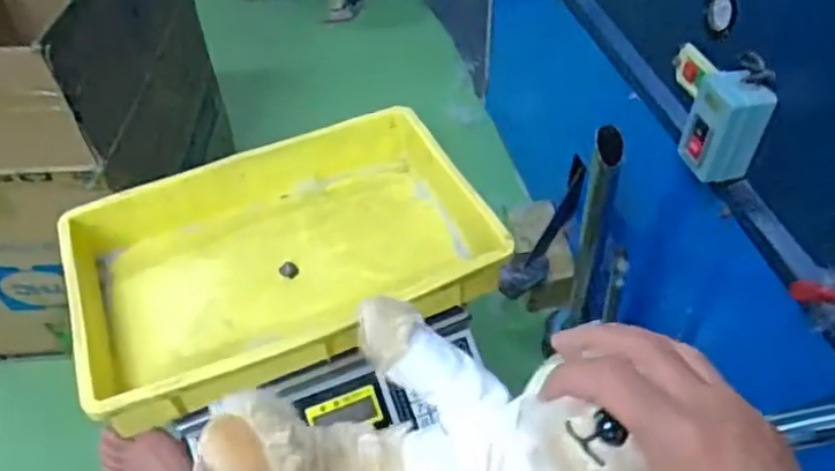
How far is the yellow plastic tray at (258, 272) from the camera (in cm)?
63.6
